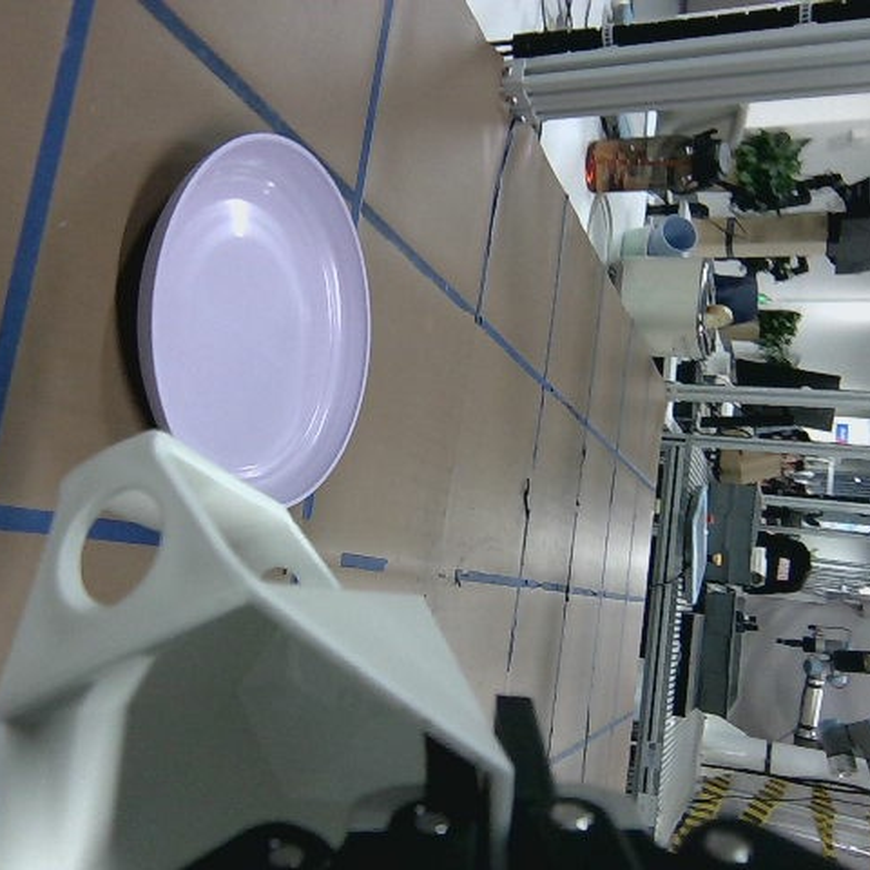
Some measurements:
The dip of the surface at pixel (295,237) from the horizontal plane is 13 degrees.
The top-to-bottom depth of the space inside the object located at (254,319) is 2.3 cm.
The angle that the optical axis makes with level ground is 24 degrees.
